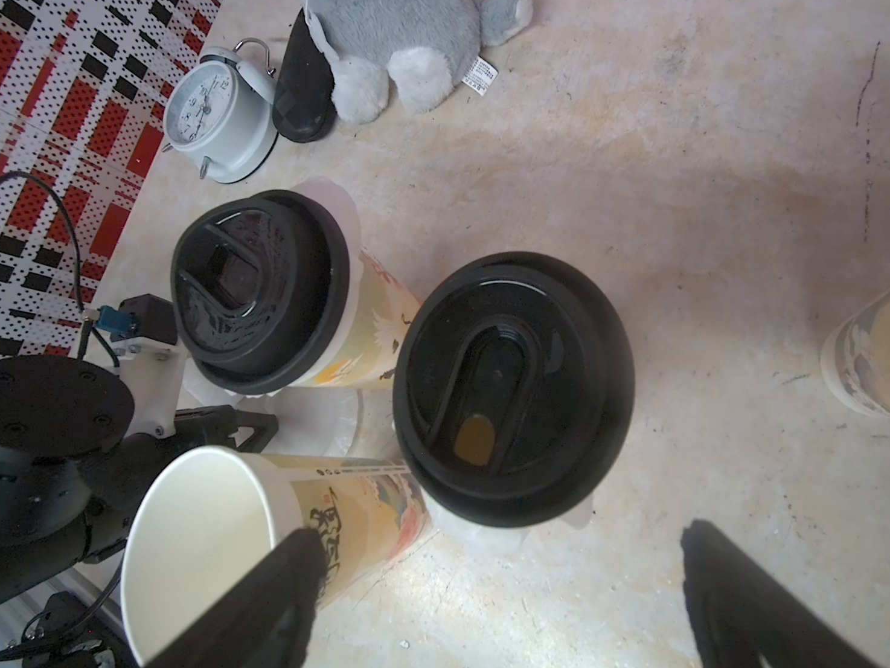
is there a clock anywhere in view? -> yes, there's a small white clock near the top left.
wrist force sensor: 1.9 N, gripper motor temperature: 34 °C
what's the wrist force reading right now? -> 1.9 N
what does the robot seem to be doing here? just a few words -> handling paper cups and lids
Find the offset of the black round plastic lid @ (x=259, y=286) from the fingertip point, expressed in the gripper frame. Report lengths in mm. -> left: 103 millimeters / up: 26 millimeters / forward: 100 millimeters
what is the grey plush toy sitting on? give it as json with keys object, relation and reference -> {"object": "grey plush toy", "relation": "on", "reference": "table"}
